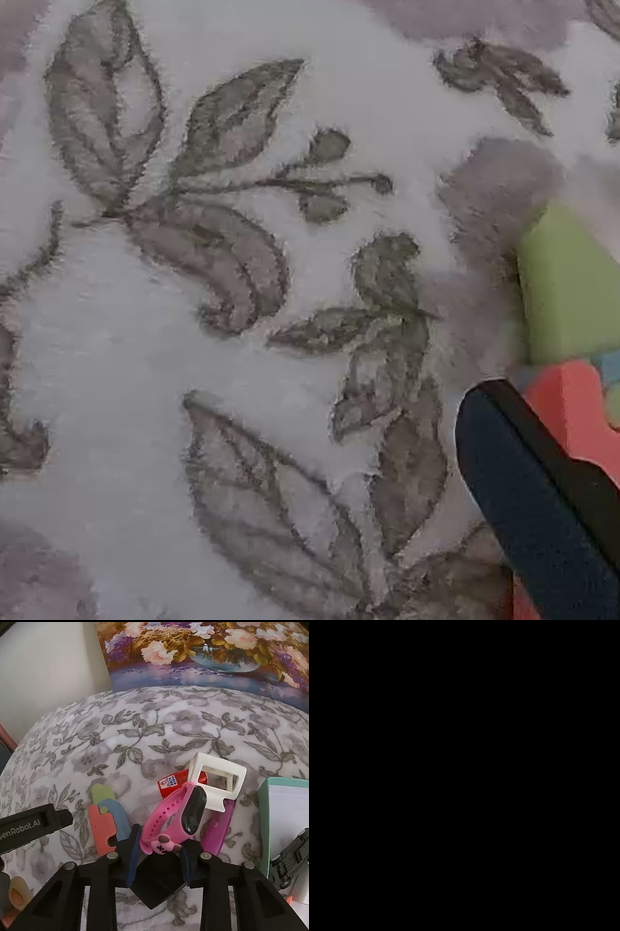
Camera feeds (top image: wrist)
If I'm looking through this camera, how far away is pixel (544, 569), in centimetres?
9.2 centimetres
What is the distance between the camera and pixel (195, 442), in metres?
0.140 metres
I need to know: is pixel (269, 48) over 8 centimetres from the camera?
yes
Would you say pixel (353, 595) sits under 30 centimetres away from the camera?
yes
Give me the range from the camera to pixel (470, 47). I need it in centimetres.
16.3 centimetres
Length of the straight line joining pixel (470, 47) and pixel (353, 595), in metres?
0.129 metres
